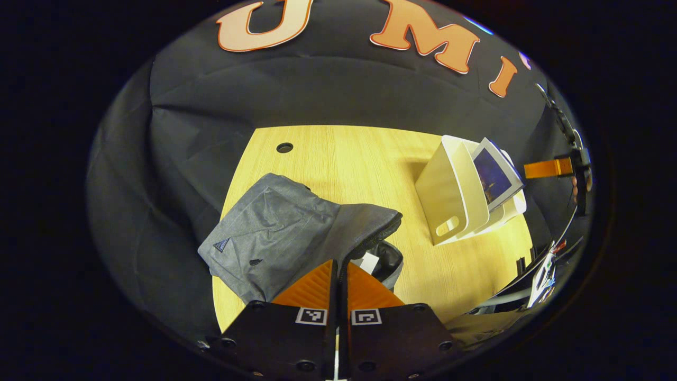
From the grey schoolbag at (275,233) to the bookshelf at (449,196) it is 39.3 cm.
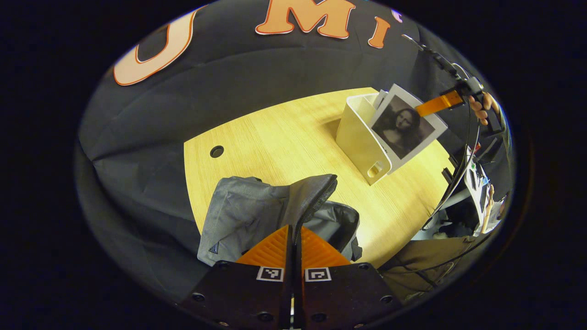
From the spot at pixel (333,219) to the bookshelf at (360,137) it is 26.7 cm.
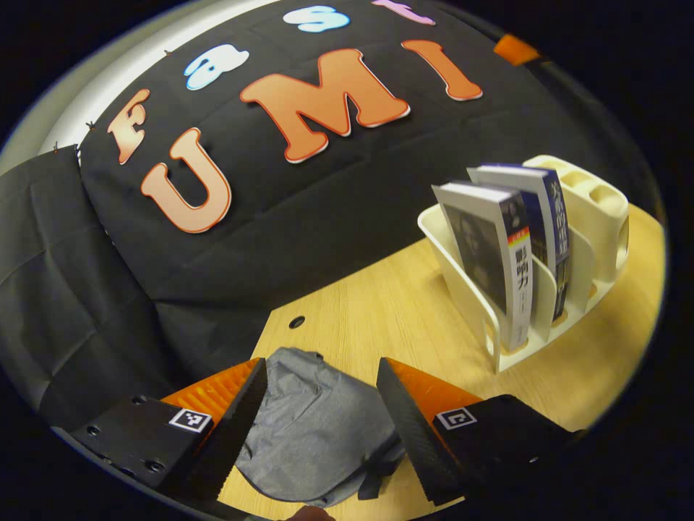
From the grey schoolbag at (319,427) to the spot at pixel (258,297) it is 60.0 cm.
